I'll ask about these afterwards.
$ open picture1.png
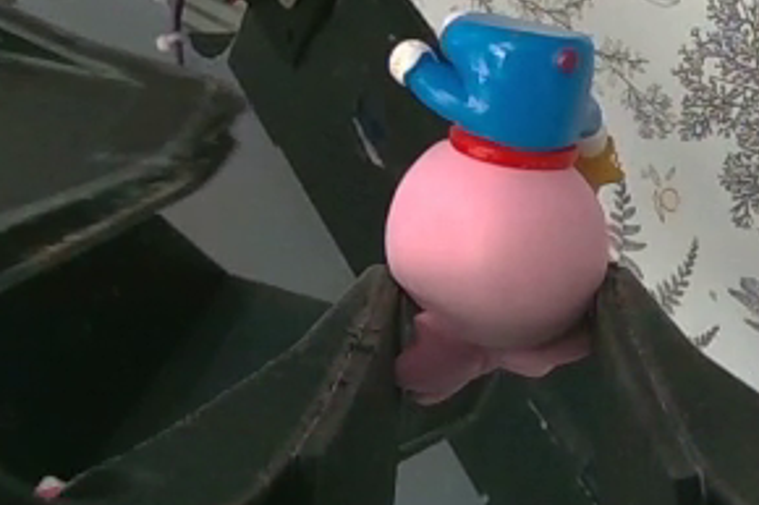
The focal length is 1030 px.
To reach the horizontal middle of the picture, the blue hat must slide left.
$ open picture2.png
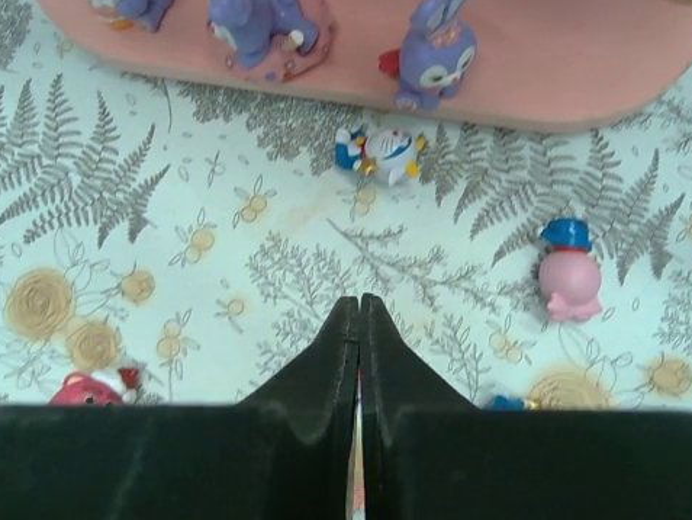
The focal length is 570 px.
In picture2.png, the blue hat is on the right.
